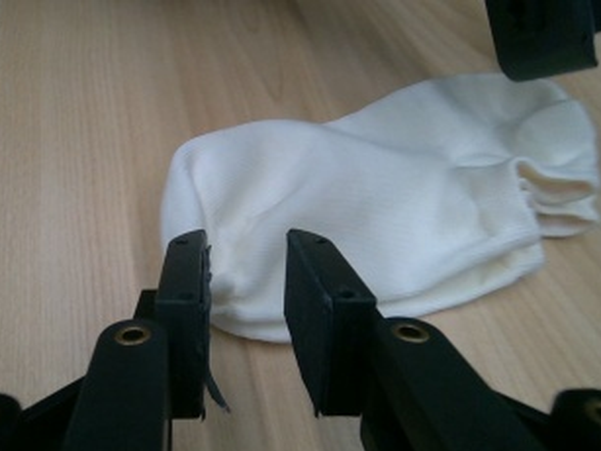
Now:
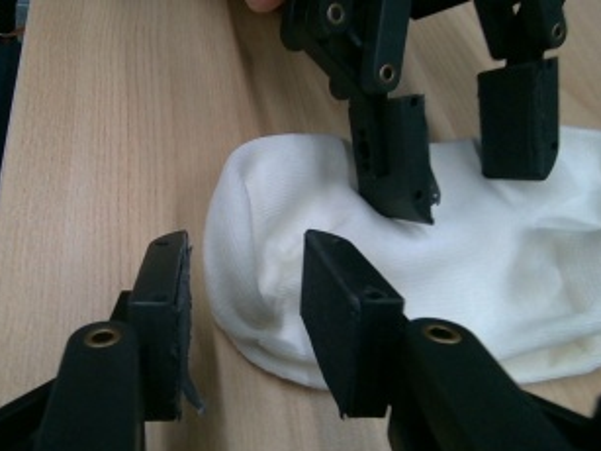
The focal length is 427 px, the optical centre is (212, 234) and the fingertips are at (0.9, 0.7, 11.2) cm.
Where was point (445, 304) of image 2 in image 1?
[384, 247]
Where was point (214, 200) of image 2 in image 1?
[166, 196]
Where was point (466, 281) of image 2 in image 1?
[400, 223]
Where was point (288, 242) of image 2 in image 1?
[239, 225]
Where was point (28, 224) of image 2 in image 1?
[8, 234]
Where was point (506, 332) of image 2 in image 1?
[437, 261]
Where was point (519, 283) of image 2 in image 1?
[445, 218]
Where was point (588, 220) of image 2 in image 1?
[494, 153]
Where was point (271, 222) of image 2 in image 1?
[220, 211]
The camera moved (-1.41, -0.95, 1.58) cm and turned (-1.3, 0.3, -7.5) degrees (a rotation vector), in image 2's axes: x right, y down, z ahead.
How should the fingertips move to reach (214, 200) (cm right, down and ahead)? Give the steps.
In image 1: (166, 196)
Lens distortion: small
Corrected for the turn = (166, 196) rotated by (1.3, -0.3, 7.5) degrees = (170, 180)
Parallax in x = 170 - 214 = -44 px
Pixels from centre = 170 - 212 = -42 px
Depth = (focal length × move right - pixels from centre × move ahead) / parallax = (427 × (-1.41) - (-42) × 1.58) / (-44) = (-602.07 - (-66.36)) / (-44) = -535.71 / (-44) = 12.2 cm
Right of the camera = (x - centre x) × depth / focal length = (214 - 212) × 12.2 / 427 = 0.1 cm
Down from the camera = (y - centre y) × depth / focal length = (200 - 234) × 12.2 / 427 = -1.0 cm
Offset = (right, down, depth) - fingertips = (0.1, -1.0, 12.2) - (0.9, 0.7, 11.2) = (-0.8, -1.7, 1.0) cm
Between the fingers? maybe
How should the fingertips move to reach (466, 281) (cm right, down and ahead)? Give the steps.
In image 1: (400, 223)
Lens distortion: small
Corrected for the turn = (400, 223) rotated by (1.3, -0.3, 7.5) degrees = (398, 238)
Parallax in x = 398 - 466 = -68 px
Pixels from centre = 398 - 212 = 186 px
Depth = (focal length × move right - pixels from centre × move ahead) / parallax = (427 × (-1.41) - 186 × 1.58) / (-68) = (-602.07 - 293.88) / (-68) = -895.95 / (-68) = 13.2 cm
Right of the camera = (x - centre x) × depth / focal length = (466 - 212) × 13.2 / 427 = 7.9 cm
Down from the camera = (y - centre y) × depth / focal length = (281 - 234) × 13.2 / 427 = 1.5 cm
Offset = (right, down, depth) - fingertips = (7.9, 1.5, 13.2) - (0.9, 0.7, 11.2) = (7.0, 0.8, 2.0) cm
Between the fingers? no
